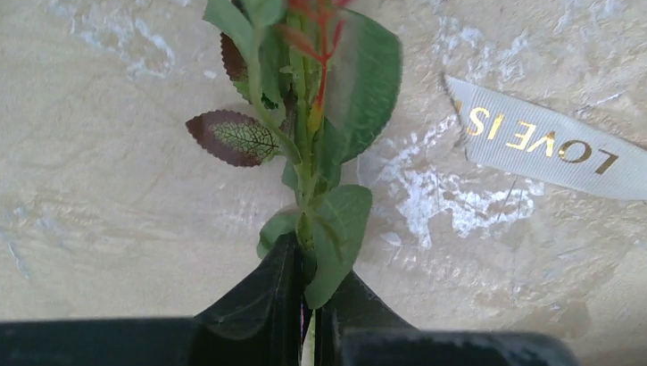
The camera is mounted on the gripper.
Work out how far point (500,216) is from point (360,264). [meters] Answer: 0.057 m
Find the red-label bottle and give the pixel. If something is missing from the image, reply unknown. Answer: unknown
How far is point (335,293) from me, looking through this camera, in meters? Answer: 0.088 m
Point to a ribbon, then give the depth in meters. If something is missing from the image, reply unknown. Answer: (567,148), 0.132 m
